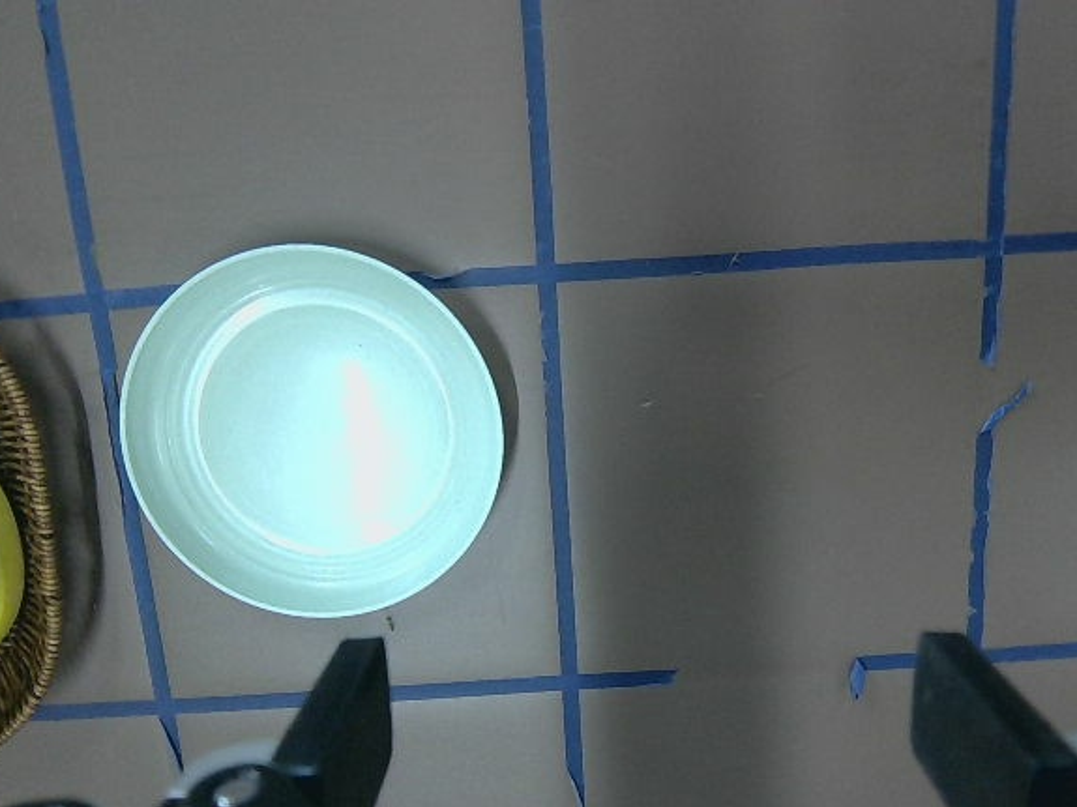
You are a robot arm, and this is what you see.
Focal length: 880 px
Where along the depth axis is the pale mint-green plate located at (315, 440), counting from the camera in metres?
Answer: Depth: 0.476 m.
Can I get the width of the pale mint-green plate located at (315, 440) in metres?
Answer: Around 0.199 m, I'd say.
